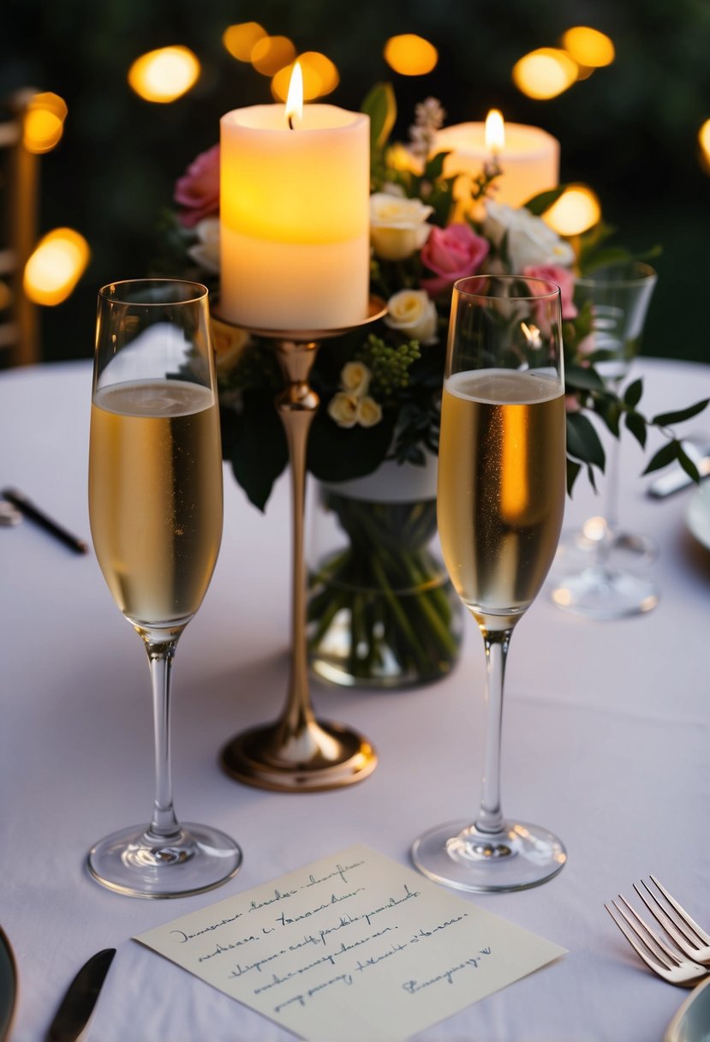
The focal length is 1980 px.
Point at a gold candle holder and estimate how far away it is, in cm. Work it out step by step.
Location: (300, 727)
Edges: (300, 332), (300, 790)
Size in pixels = 790 - 332 = 458 px
Actual size ≈ 19.6 cm
Depth = focal length × actual size / size in pixels = 1980 × 19.6 / 458 = 84.7 cm
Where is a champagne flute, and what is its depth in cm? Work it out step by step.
Location: (155, 538)
Edges: (151, 279), (164, 896)
Size in pixels = √((164 - 151)² + (896 - 279)²) = 617 px
Actual size ≈ 23.3 cm
Depth = focal length × actual size / size in pixels = 1980 × 23.3 / 617 = 74.8 cm
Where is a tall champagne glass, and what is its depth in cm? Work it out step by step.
Location: (500, 534)
Edges: (487, 888), (508, 279)
Size in pixels = √((508 - 487)² + (888 - 279)²) = 609 px
Actual size ≈ 23.2 cm
Depth = focal length × actual size / size in pixels = 1980 × 23.2 / 609 = 75.4 cm
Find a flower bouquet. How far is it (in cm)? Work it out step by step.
Location: (401, 389)
Edges: (367, 680), (434, 101)
Size in pixels = √((434 - 367)² + (680 - 101)²) = 583 px
Actual size ≈ 26.0 cm
Depth = focal length × actual size / size in pixels = 1980 × 26.0 / 583 = 88.3 cm
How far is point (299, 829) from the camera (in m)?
0.802
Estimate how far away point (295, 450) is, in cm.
84.3
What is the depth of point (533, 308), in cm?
74.2
